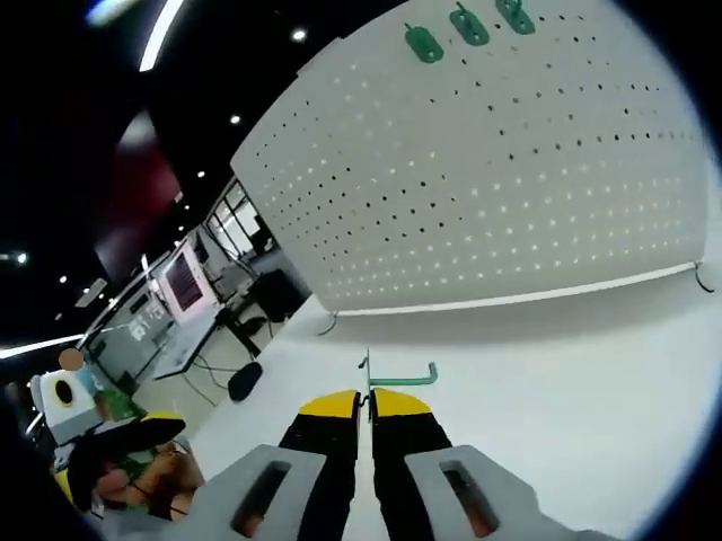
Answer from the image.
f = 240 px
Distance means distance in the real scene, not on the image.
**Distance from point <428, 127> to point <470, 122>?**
Approximately 4.4 cm

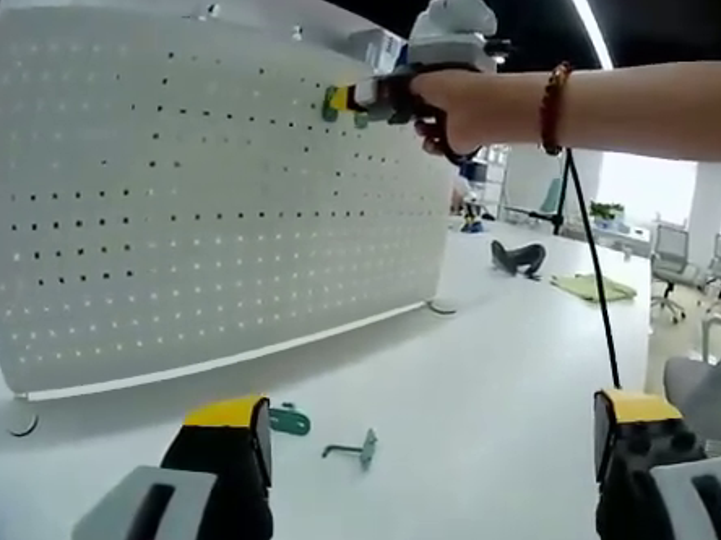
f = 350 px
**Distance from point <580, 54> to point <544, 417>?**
Approximately 461.0 cm

